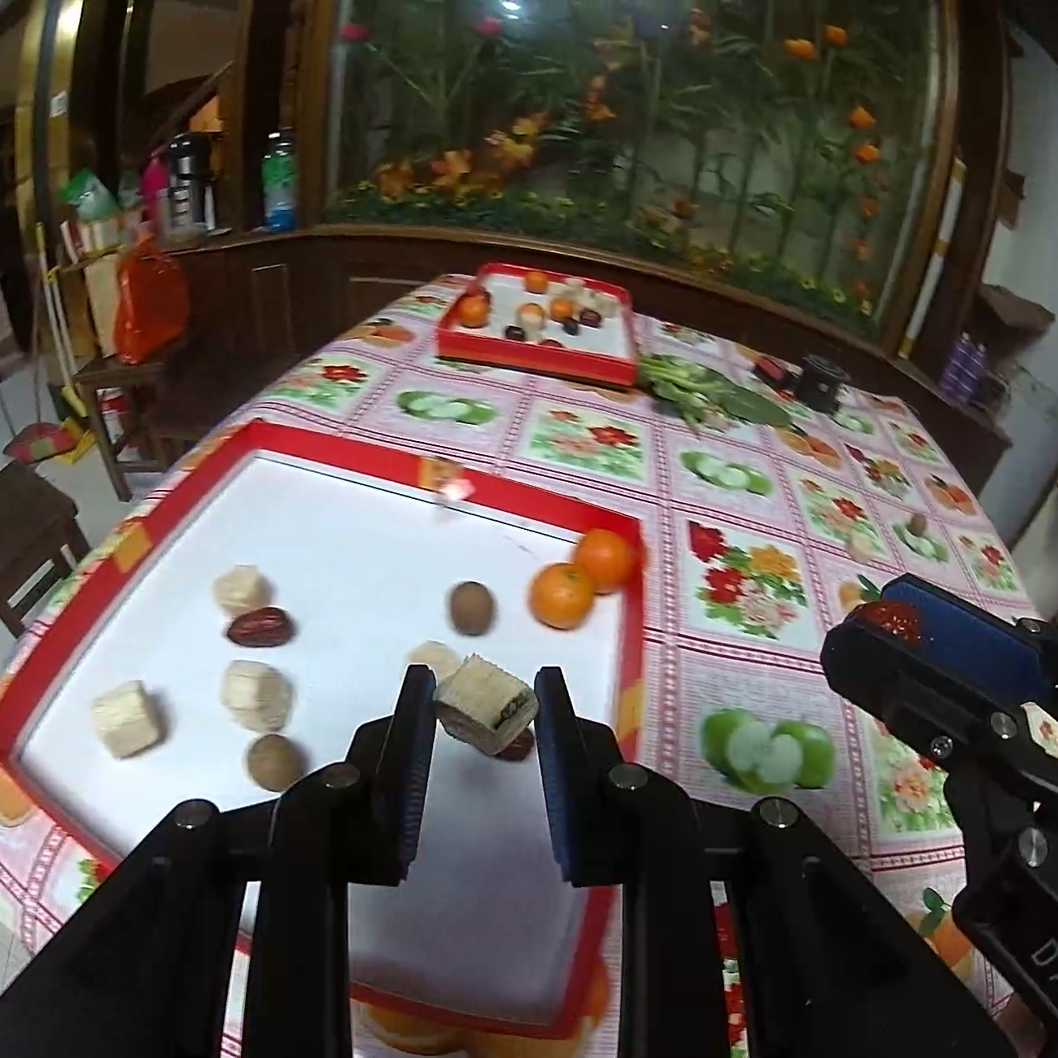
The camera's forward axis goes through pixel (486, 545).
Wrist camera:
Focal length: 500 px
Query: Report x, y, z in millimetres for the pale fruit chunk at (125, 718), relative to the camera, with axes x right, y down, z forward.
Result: (-132, 62, 143)
